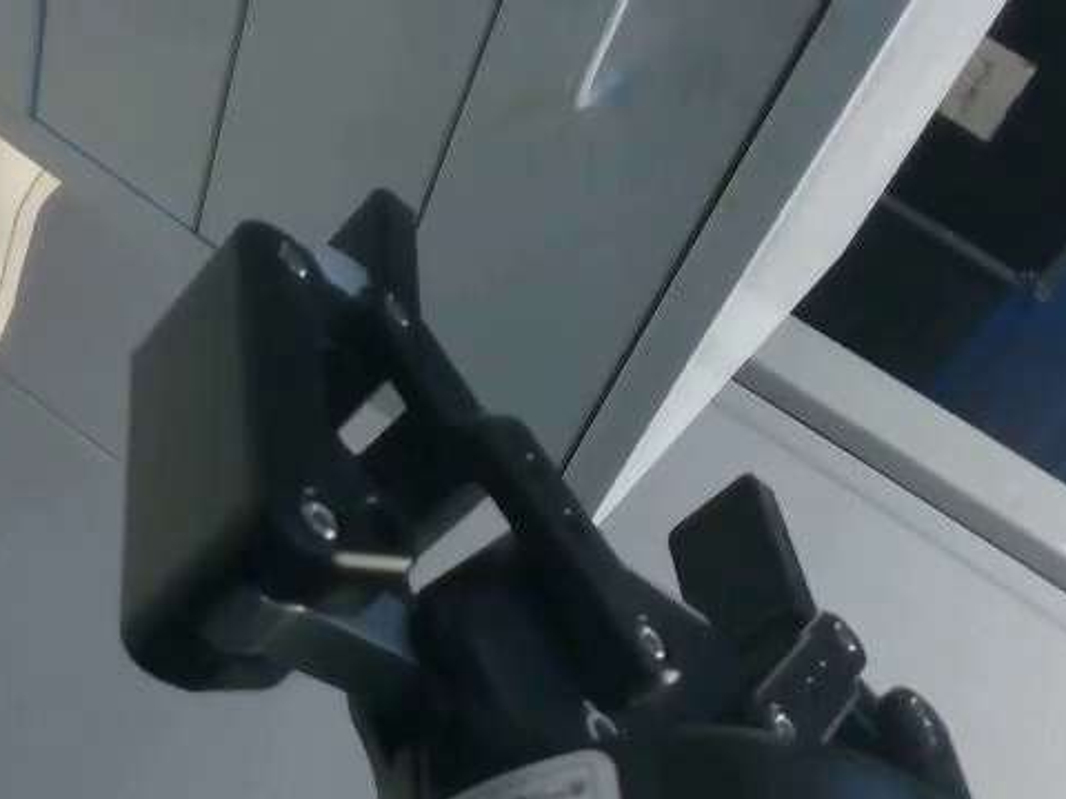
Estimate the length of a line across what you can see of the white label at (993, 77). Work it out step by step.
True span ≈ 13.1 cm
Opposite edges: (963, 125), (1011, 51)
Apparent span = √((1011 − 963)² + (125 − 51)²) = 88 px
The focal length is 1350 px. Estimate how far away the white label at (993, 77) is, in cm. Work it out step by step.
Distance from the camera = focal length × true span ÷ apparent span = 1350 × 13.1 ÷ 88 = 201.0 cm
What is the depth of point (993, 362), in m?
2.21
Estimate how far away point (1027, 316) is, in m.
2.21
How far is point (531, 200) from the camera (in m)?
0.40
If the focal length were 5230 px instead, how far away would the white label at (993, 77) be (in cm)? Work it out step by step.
Distance from the camera = focal length × true span ÷ apparent span = 5230 × 13.1 ÷ 88 = 778.6 cm
